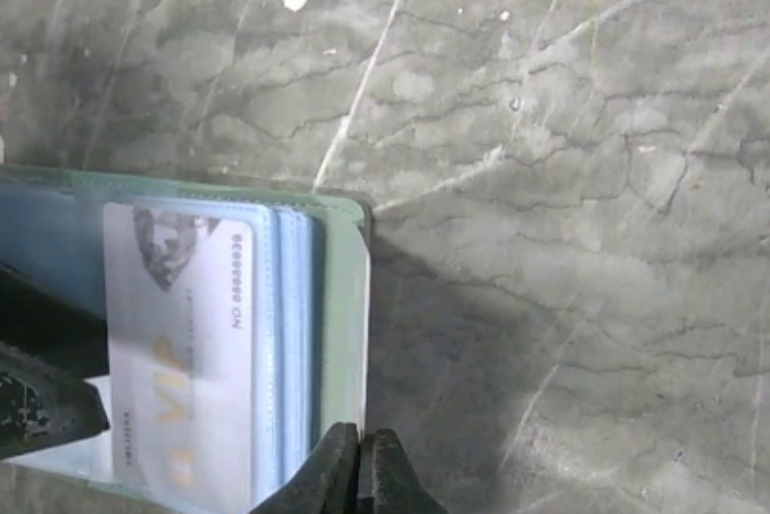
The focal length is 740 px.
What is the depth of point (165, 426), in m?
0.218
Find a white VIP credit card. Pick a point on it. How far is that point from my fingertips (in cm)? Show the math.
Where the fingertips would meet: pixel (378, 436), depth ≈ 14.9 cm
White VIP credit card: pixel (180, 271), depth ≈ 20.0 cm
Ahead = object depth - fingertip depth = 20.0 - 14.9 = 5.1 cm
Right of the fingertips ≈ -5.5 cm
Down from the fingertips ≈ -3.9 cm
Total distance = √(ahead² + right² + down²) = √(5.1² + (-5.5)² + (-3.9)²) = 8.5 cm
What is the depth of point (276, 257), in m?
0.185
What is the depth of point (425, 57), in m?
0.169
